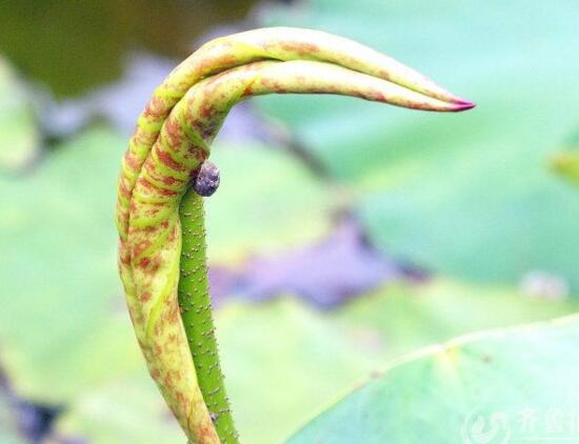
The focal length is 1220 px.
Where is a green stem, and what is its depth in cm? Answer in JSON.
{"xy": [201, 317], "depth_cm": 41.9}
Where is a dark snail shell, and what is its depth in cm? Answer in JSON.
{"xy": [206, 179], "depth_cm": 39.0}
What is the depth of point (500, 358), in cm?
48.5
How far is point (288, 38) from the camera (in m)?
0.36
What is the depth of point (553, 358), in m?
0.49
